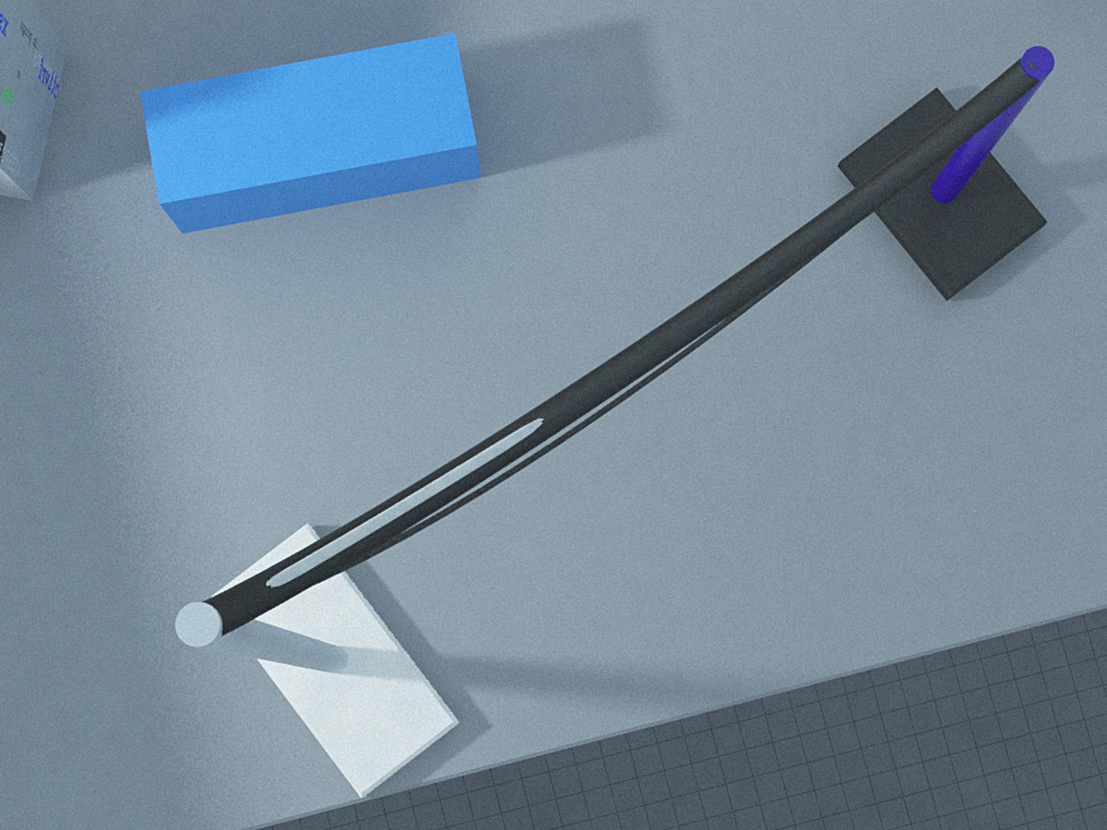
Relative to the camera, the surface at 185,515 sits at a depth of 1.148 m.
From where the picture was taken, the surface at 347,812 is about 1.948 m away.
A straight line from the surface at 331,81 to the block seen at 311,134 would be 0.029 m long.
